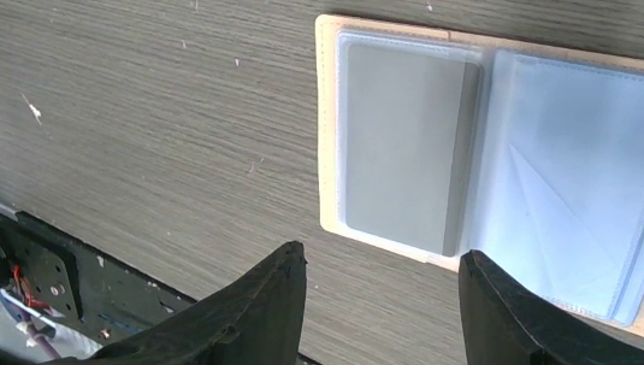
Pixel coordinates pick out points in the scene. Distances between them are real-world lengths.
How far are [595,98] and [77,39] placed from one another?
11.32 inches

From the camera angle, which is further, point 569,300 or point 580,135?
point 569,300

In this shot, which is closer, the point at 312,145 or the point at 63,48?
the point at 312,145

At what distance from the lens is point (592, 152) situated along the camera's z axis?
0.171 metres

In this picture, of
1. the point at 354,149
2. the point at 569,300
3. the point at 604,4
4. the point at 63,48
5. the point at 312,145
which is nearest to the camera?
the point at 604,4

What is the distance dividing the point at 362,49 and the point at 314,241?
0.365 ft

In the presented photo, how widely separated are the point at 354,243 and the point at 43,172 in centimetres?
26.9

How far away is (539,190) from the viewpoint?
0.619 feet

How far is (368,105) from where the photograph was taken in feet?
0.709

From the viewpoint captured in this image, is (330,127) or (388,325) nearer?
(330,127)

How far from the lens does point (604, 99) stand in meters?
0.163

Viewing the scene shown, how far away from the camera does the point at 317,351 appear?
0.315m

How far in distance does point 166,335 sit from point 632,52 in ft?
0.527

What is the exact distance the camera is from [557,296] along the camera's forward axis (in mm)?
201

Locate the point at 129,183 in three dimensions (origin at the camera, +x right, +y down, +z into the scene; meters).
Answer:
(-0.122, 0.001, 0.356)

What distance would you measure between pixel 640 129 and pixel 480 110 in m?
0.056

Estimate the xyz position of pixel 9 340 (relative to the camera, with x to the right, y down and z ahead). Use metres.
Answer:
(-0.328, 0.168, 0.593)

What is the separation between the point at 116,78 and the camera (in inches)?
12.60

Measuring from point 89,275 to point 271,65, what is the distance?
278mm

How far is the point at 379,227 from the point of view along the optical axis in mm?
237

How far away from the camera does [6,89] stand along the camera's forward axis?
0.395 meters

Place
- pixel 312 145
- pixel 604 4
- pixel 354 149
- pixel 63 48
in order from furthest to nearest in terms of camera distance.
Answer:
pixel 63 48 → pixel 312 145 → pixel 354 149 → pixel 604 4

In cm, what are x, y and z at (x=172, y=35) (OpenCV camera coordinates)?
(-7.4, -7.5, 27.9)
